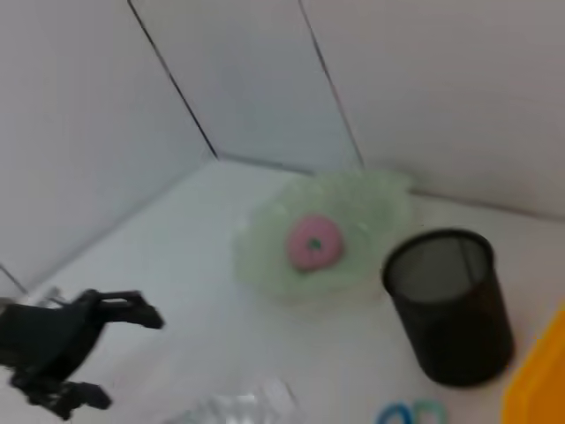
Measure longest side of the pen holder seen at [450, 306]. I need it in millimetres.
122 millimetres
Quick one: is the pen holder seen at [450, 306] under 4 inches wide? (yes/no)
Yes
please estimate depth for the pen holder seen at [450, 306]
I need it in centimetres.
37.3 centimetres
